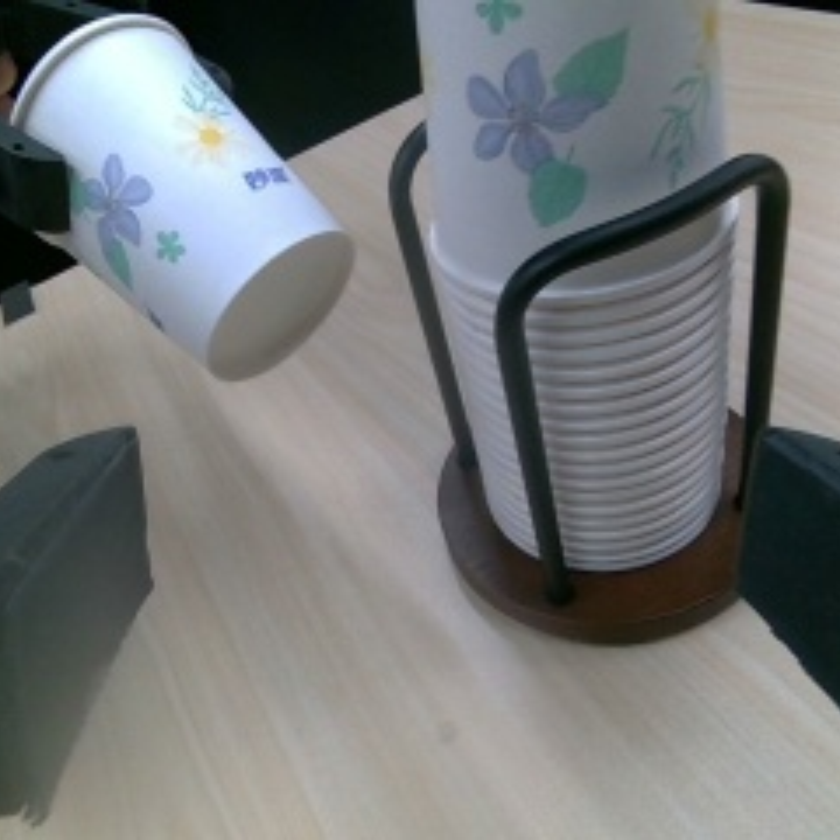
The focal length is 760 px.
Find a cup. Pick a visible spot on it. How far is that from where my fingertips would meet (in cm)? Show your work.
Where the fingertips would meet: pixel (433, 463), depth ≈ 11.2 cm
Cup: pixel (208, 236), depth ≈ 18.3 cm
Ahead = object depth - fingertip depth = 18.3 - 11.2 = 7.1 cm
Right of the fingertips ≈ -4.8 cm
Down from the fingertips ≈ -5.1 cm
Straight-line distance = √(ahead² + right² + down²) = √(7.1² + (-4.8)² + (-5.1)²) = 10.0 cm
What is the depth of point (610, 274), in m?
0.16
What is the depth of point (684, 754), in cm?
19.4
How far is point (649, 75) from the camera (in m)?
0.14
